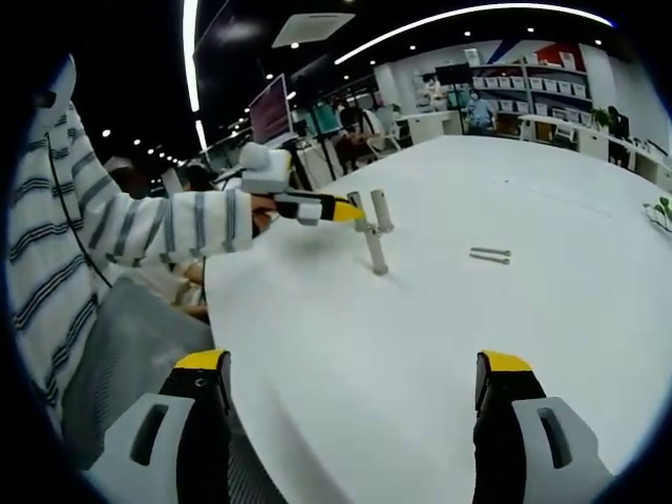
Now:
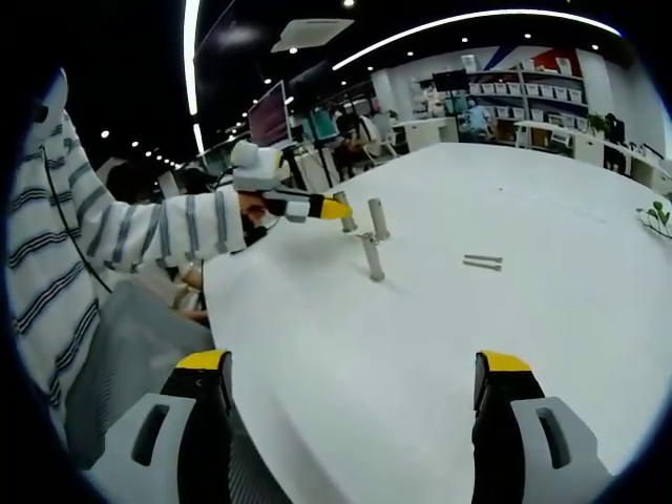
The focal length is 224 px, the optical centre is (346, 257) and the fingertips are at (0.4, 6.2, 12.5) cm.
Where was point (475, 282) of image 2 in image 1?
[480, 276]
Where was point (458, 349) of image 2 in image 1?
[461, 343]
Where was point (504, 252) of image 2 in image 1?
[512, 245]
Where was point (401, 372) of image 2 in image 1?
[403, 368]
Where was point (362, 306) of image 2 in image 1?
[365, 300]
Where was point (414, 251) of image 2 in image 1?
[418, 243]
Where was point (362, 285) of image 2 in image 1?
[366, 279]
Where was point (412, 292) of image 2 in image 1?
[416, 286]
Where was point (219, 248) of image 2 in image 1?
[227, 246]
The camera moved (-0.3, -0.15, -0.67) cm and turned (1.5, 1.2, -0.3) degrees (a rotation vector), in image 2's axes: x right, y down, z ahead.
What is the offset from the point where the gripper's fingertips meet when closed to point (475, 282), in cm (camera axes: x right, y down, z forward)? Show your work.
Same point in image 1: (480, 276)
Lens distortion: too large to triangulate
Depth ≈ 22.6 cm
Right of the camera ≈ 14.9 cm
Down from the camera ≈ 2.9 cm
Offset = (right, down, depth) - fingertips = (14.9, 2.9, 22.6) - (0.4, 6.2, 12.5) = (14.5, -3.3, 10.1) cm
Between the fingers? no
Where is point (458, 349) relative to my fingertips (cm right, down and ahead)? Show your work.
Same point in image 1: (461, 343)
Lens distortion: too large to triangulate
Depth ≈ 17.1 cm
Right of the camera ≈ 10.1 cm
Down from the camera ≈ 8.3 cm
Offset = (right, down, depth) - fingertips = (10.1, 8.3, 17.1) - (0.4, 6.2, 12.5) = (9.7, 2.1, 4.6) cm
Between the fingers? no
